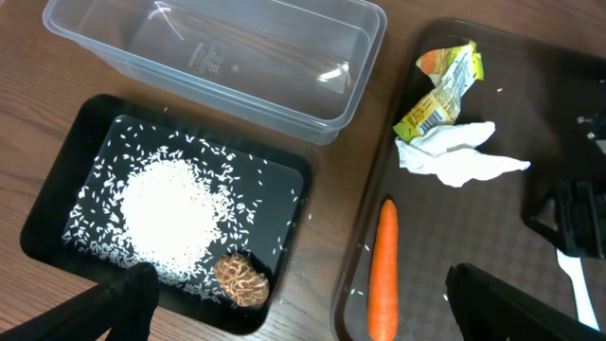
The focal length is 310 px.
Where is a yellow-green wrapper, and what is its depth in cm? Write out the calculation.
Position in the image: (443, 85)
Opposite edges: (402, 140), (467, 43)
Span in the image = √((467 − 402)² + (140 − 43)²) = 117 px
Actual span ≈ 12.5 cm
Depth = focal length × actual span / span in the image = 310 × 12.5 / 117 = 33.1 cm
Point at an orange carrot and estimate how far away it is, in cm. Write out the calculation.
Position in the image: (384, 270)
Opposite edges: (371, 269), (397, 269)
Span in the image = 397 − 371 = 26 px
Actual span ≈ 2.6 cm
Depth = focal length × actual span / span in the image = 310 × 2.6 / 26 = 31.0 cm
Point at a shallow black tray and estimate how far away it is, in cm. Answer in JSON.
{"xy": [57, 189], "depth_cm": 33.7}
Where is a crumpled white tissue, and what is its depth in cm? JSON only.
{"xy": [454, 155], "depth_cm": 32.1}
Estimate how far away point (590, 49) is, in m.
0.38
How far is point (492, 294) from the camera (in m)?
0.07
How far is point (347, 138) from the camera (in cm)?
36.4
